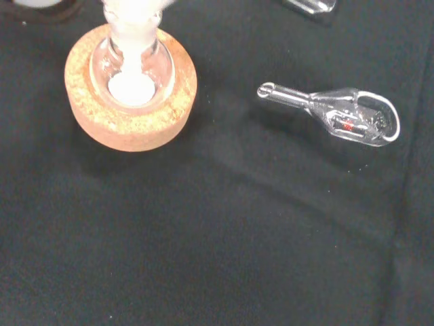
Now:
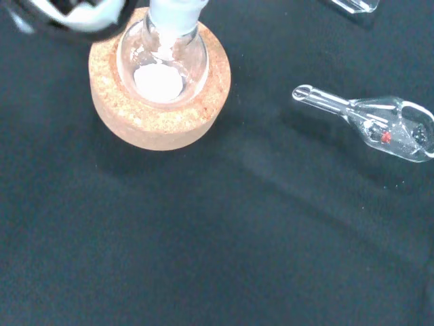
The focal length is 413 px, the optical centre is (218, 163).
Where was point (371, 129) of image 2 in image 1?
[333, 119]
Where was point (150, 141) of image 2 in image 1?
[126, 143]
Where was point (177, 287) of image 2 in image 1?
[159, 274]
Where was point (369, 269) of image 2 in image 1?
[337, 247]
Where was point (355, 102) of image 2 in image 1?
[315, 95]
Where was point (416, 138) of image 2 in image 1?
[377, 124]
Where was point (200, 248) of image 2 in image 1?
[178, 238]
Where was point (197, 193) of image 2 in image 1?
[173, 188]
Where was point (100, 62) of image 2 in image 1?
[74, 76]
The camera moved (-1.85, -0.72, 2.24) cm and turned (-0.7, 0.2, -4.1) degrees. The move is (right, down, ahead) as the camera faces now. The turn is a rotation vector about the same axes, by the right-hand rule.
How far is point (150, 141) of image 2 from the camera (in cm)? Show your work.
In image 1: (126, 143)
Lens distortion: small
Without the rotation = (126, 143) rotated by (0.7, -0.2, 4.1) degrees = (126, 131)
Parallax in x = 126 - 150 = -24 px
Pixels from centre = 126 - 218 = -92 px
Depth = (focal length · move right - pixels from centre · move ahead) / parallax = (413 · (-1.85) - (-92) · 2.24) / (-24) = (-764.05 - (-206.08)) / (-24) = -557.97 / (-24) = 23.2 cm
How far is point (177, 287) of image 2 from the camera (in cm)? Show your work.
In image 1: (159, 274)
Lens distortion: small
Without the rotation = (159, 274) rotated by (0.7, -0.2, 4.1) degrees = (150, 264)
Parallax in x = 150 - 177 = -27 px
Pixels from centre = 150 - 218 = -68 px
Depth = (focal length · move right - pixels from centre · move ahead) / parallax = (413 · (-1.85) - (-68) · 2.24) / (-27) = (-764.05 - (-152.32)) / (-27) = -611.73 / (-27) = 22.7 cm
